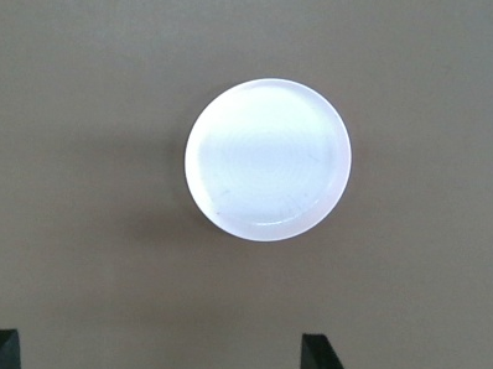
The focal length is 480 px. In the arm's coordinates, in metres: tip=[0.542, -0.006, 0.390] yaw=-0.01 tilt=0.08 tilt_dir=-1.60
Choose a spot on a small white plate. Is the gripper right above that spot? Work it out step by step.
Small white plate: pixel (269, 144)
Going straight down, the gripper lands at: (183, 157)
Error right in the picture: about 0.097 m
Error up in the picture: about 0.012 m
Picture right, in the arm's axes = (cos(yaw), sin(yaw)) = (cos(-0.01), sin(-0.01)) = (1.000, -0.010)
Picture up, in the arm's axes = (-sin(yaw), cos(yaw)) = (0.010, 1.000)
Move = error right * picture right + error up * picture up = 0.097 * (1.000, -0.010) + 0.012 * (0.010, 1.000) = (0.097, 0.011) m
Goal = tip + move = (0.542, -0.006) + (0.097, 0.011) = (0.639, 0.005) m
Distance to move = sqrt(0.097^2 + 0.011^2) = 0.098 m
Lined up (within 0.02 m)? 0.098 >= 0.02, so no
